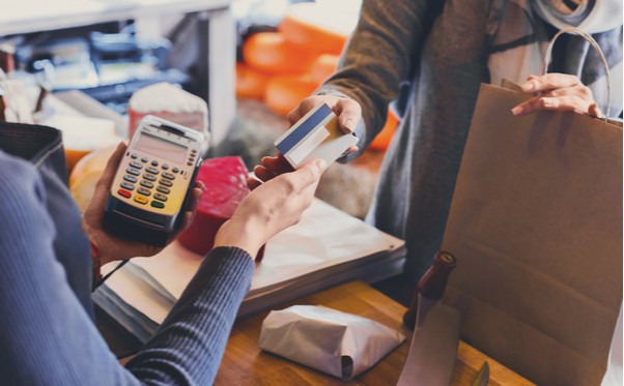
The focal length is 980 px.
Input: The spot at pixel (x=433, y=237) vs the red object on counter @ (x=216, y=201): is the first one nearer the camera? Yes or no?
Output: No
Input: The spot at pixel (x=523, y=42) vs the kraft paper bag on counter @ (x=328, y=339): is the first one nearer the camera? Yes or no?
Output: No
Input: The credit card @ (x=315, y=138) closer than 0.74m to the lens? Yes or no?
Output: No
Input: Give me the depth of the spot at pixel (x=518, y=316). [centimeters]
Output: It's roughly 111.2cm from the lens.
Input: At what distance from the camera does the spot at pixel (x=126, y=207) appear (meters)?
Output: It's about 1.052m away.
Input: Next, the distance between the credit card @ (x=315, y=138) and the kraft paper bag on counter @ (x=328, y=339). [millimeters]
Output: Roughly 222mm.
